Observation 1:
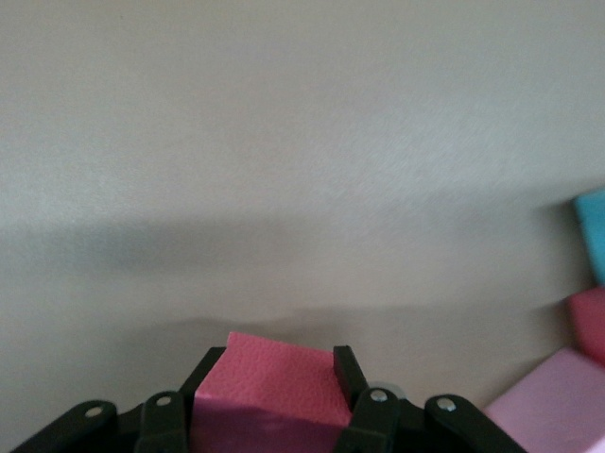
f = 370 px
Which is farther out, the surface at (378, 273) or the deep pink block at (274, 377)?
The surface at (378, 273).
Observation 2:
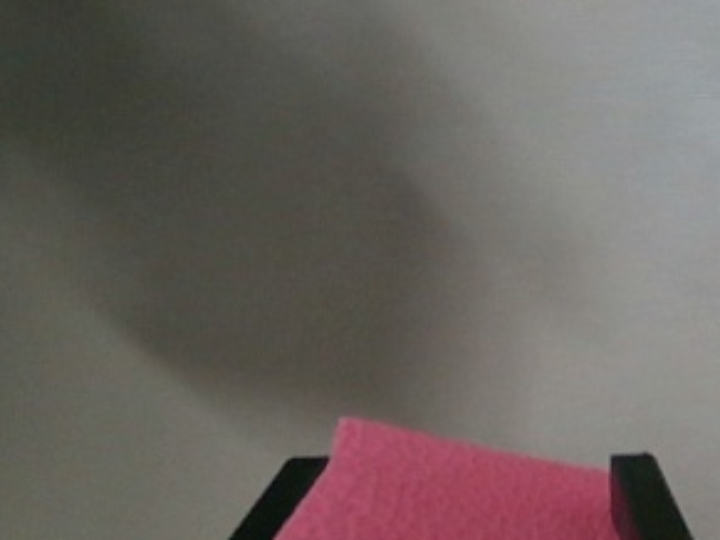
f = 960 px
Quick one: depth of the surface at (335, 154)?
Estimated at 256 mm.
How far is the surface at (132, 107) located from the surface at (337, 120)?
It's about 54 mm.
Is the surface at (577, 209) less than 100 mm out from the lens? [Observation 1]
no
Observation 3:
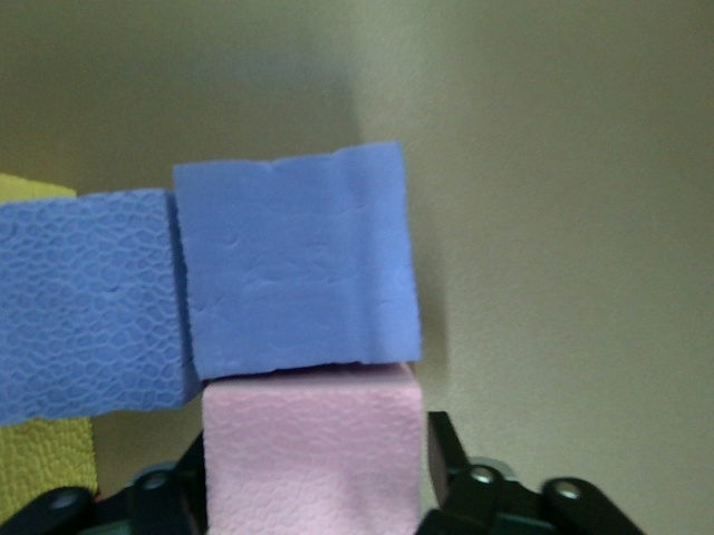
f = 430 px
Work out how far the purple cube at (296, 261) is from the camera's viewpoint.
About 116 mm from the camera.
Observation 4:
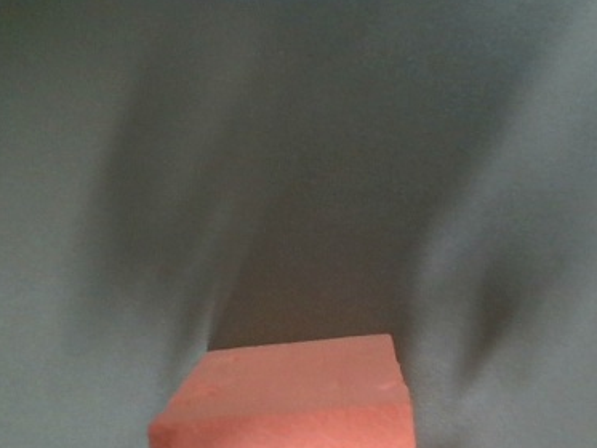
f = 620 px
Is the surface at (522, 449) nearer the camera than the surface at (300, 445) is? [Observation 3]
no
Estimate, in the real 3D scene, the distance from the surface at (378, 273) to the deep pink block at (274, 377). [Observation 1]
It's about 108 mm.
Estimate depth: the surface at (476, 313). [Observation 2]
About 261 mm.
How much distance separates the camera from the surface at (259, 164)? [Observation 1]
The surface at (259, 164) sits about 213 mm away.
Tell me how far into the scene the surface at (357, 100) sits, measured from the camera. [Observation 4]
That's 185 mm.
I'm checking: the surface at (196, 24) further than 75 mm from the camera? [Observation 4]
yes
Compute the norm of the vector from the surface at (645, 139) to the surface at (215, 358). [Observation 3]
About 190 mm.
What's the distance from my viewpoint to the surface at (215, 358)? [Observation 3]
116 mm from the camera.
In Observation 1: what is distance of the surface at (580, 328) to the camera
Roughly 225 mm.
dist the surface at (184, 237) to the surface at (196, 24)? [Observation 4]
Estimated: 63 mm.
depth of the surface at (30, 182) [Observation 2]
Around 273 mm.
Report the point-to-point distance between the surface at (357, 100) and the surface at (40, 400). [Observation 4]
Roughly 139 mm.
